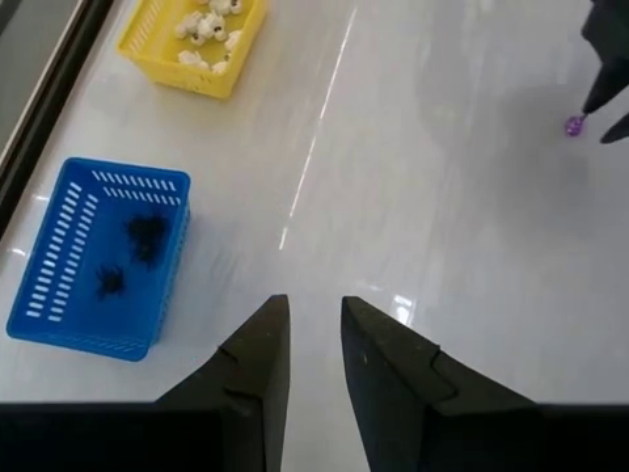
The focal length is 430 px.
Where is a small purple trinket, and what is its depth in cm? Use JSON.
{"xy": [575, 122], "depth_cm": 39.8}
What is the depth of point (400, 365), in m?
0.07
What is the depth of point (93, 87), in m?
0.45
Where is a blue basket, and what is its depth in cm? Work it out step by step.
Position in the image: (68, 315)
Edge pixels: (77, 349), (128, 166)
Apparent span = sqrt((128 - 77)**2 + (349 - 166)**2) = 190 px
Actual span ~ 15.1 cm
Distance = focal length * actual span / apparent span = 430 * 15.1 / 190 = 34.2 cm
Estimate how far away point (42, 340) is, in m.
0.32
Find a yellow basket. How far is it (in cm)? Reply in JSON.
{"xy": [150, 45], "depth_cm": 42.8}
